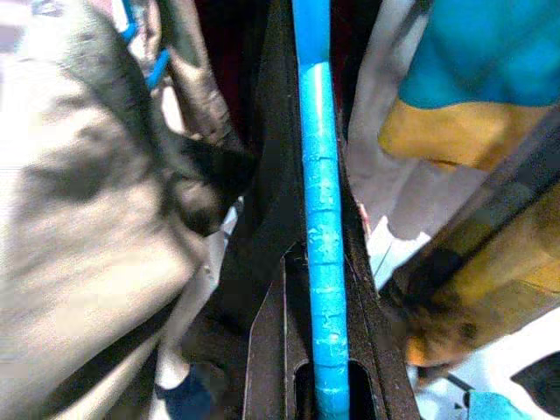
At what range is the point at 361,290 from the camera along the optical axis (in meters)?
0.078

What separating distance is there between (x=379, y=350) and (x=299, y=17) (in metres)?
0.063

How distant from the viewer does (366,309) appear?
0.073m

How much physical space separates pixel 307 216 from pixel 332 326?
20 mm

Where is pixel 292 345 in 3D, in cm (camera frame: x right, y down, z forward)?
(0.3, 2.6, 6.6)

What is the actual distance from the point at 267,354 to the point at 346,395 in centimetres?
1.6

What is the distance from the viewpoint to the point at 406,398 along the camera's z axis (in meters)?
0.060

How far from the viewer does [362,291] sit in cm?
7.8

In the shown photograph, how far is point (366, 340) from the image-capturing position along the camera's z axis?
0.221 ft

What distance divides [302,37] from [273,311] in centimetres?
5.5

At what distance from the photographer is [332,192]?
6.4cm

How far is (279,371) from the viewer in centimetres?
6.3

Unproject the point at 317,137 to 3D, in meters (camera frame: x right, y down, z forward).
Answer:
(0.007, -0.012, 0.064)

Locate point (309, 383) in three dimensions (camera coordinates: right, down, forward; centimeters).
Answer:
(0.5, 3.2, 6.3)

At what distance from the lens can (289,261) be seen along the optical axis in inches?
3.30

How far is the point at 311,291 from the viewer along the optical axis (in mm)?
63

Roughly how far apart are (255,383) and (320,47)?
63mm
